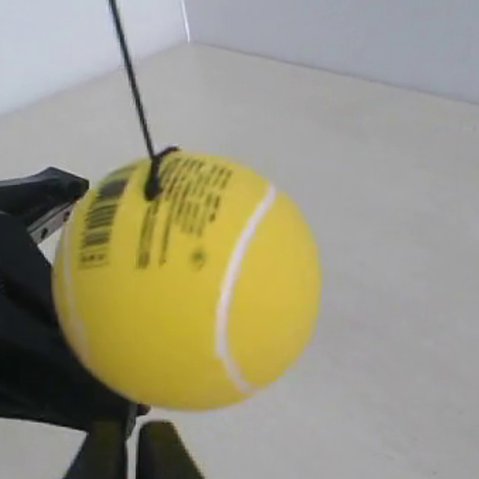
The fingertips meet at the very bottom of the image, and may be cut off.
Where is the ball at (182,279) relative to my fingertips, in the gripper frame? 0.8cm to the right / 3.2cm up / 1.0cm forward
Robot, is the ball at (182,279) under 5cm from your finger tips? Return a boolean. True
